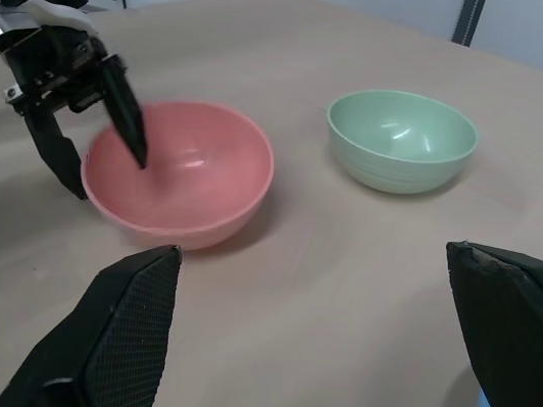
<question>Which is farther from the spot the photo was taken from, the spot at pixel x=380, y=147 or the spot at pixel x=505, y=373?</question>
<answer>The spot at pixel x=380, y=147.</answer>
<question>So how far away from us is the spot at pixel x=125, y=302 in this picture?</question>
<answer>6.8 cm.</answer>
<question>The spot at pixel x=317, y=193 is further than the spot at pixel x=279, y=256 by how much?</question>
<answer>5.6 cm.</answer>
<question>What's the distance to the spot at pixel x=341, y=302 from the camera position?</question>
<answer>24.7 cm.</answer>
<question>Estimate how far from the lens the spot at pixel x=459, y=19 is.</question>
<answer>80.1 cm.</answer>
